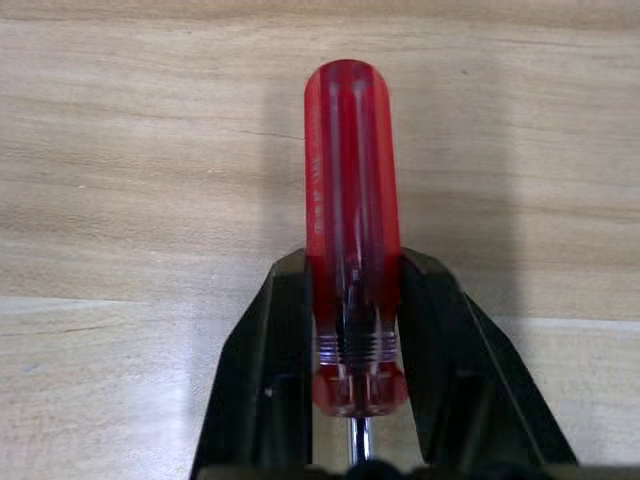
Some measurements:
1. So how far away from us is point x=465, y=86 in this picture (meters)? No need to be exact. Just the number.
0.13
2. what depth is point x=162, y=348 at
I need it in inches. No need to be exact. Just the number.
4
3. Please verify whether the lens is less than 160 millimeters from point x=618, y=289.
Yep
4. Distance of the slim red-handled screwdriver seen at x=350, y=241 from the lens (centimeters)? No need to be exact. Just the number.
9
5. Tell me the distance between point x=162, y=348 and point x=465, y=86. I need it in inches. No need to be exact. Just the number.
5
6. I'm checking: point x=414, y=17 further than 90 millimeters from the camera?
Yep
